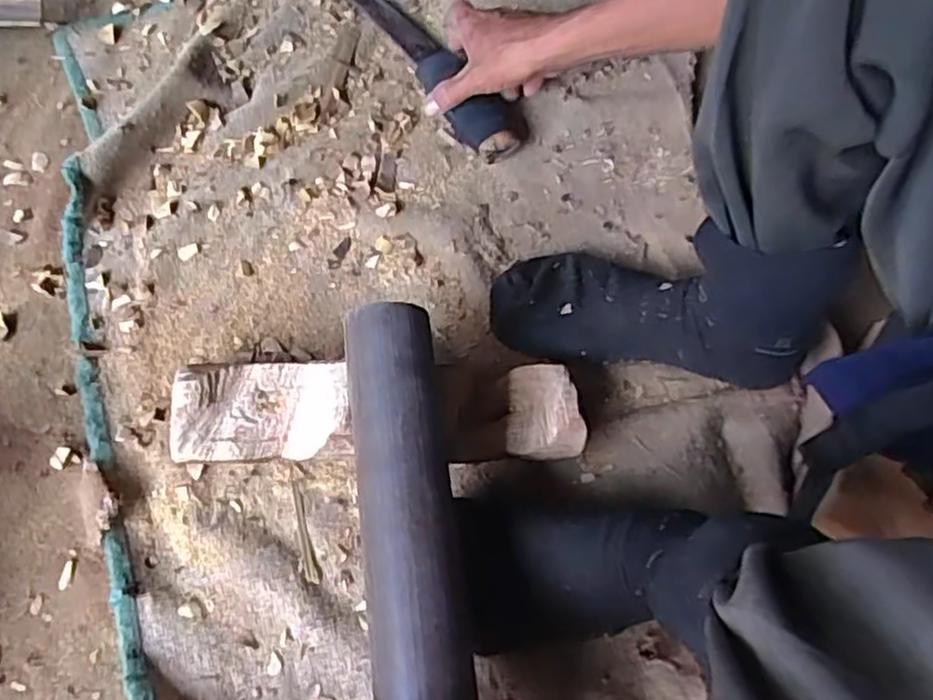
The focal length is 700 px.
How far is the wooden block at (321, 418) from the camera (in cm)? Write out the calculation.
Endpoints: (169, 416), (582, 413)
True size ~ 31.7 cm
Apparent size = sqrt((582 - 169)**2 + (416 - 413)**2) = 413 px
Distance = focal length * true size / apparent size = 700 * 31.7 / 413 = 53.7 cm
